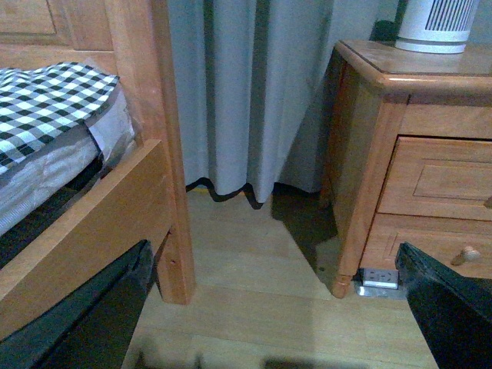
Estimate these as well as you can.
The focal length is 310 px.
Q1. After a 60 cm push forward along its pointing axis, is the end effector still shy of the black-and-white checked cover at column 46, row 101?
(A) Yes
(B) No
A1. (B) No

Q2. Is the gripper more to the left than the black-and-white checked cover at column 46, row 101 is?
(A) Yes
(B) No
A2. (B) No

